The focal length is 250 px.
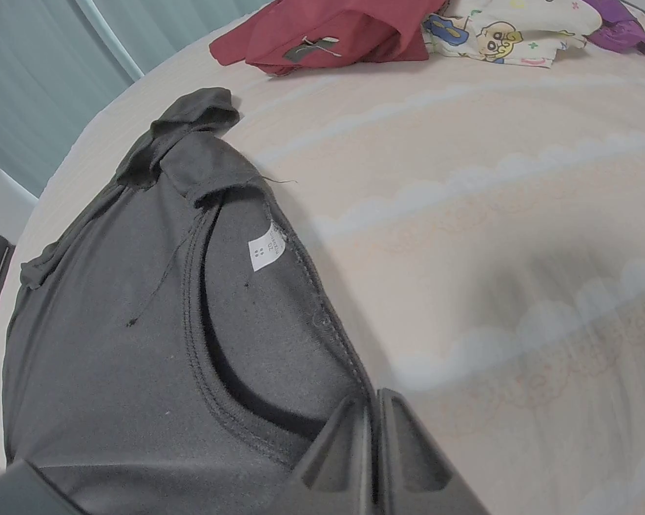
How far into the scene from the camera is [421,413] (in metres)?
0.07

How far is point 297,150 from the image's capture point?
0.507 ft

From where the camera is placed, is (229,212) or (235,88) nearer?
(229,212)

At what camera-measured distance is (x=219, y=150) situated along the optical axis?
0.528 feet

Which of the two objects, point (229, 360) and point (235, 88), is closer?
point (229, 360)

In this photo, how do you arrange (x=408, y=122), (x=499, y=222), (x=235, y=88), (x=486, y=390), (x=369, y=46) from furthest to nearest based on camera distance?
(x=235, y=88), (x=369, y=46), (x=408, y=122), (x=499, y=222), (x=486, y=390)

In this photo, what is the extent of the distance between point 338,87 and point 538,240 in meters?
0.18

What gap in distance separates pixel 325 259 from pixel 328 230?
0.01m

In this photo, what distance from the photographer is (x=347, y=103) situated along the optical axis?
0.16 m

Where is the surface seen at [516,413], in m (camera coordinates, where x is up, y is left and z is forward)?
(-0.051, -0.061, 0.058)

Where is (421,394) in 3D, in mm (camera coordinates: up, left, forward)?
(-47, -32, 74)

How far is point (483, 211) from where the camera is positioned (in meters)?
0.09

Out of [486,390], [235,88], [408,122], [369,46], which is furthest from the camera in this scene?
[235,88]

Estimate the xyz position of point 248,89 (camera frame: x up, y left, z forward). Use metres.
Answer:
(0.178, 0.085, 0.243)

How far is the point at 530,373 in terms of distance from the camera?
0.06 m

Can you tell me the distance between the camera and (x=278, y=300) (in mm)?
112

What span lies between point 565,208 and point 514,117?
0.07 meters

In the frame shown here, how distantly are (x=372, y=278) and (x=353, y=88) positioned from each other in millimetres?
157

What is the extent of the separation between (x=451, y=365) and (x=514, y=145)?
4.55 inches

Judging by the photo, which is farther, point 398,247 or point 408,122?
point 408,122

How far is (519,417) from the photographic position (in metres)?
0.06

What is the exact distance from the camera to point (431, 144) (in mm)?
120

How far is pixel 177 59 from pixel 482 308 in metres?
1.02
